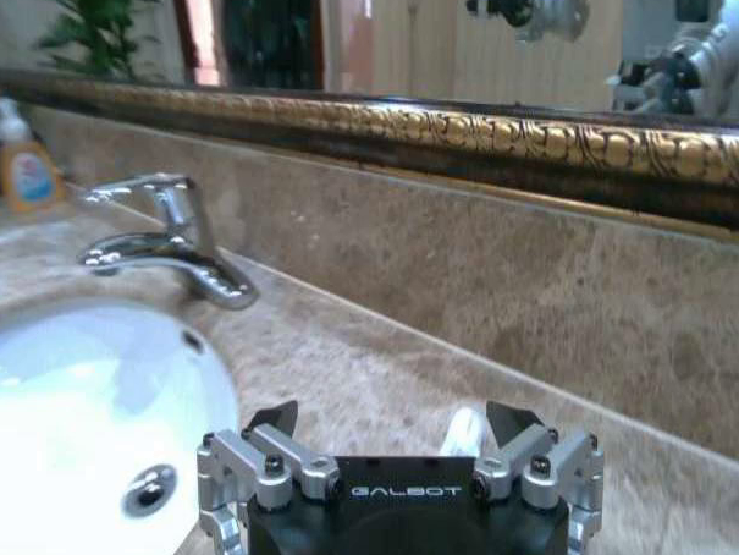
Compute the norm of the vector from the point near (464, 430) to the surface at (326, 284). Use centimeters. 24.7cm
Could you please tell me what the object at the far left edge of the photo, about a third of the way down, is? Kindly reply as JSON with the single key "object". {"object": "orange pump bottle"}
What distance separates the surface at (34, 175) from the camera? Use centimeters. 75.2cm
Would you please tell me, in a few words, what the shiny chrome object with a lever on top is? A bathroom faucet
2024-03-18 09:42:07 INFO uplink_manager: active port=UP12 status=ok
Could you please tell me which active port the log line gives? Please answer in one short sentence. The active port is UP12.
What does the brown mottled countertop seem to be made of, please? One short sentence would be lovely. It seems to be made of polished stone, such as marble.
